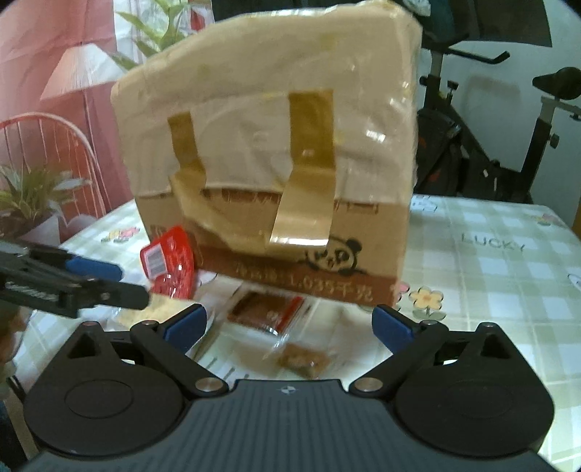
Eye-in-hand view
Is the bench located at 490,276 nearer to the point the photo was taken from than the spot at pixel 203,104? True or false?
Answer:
False.
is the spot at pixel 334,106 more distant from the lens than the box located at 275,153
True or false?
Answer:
False.
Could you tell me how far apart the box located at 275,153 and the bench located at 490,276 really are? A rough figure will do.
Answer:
9 in.
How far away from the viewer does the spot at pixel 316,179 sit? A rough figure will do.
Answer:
6 in.
